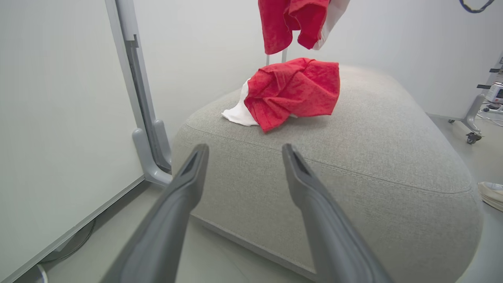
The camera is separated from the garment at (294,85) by 33cm.
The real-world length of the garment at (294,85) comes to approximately 17cm.
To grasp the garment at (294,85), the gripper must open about 10cm.
